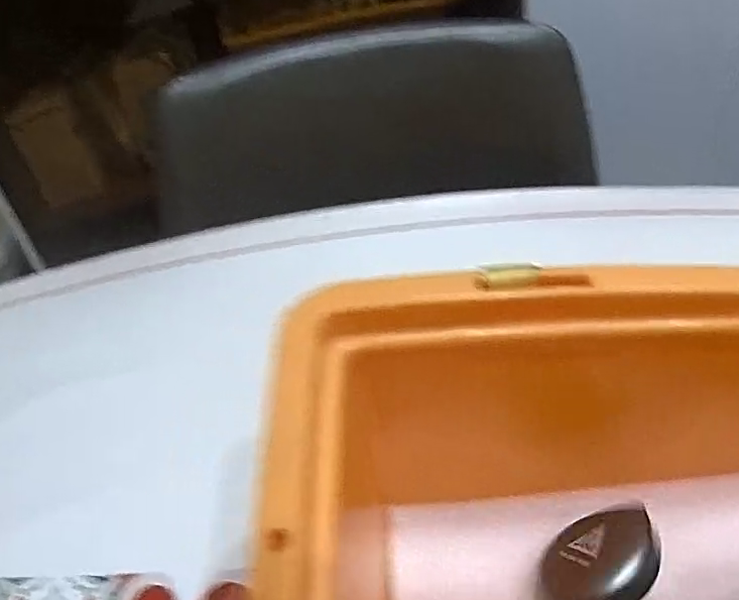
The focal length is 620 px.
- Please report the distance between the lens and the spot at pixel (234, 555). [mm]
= 305
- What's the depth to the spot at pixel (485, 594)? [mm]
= 260
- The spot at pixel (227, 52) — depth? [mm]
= 870
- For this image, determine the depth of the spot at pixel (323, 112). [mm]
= 514
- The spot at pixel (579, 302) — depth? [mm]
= 208
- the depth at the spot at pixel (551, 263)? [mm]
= 433
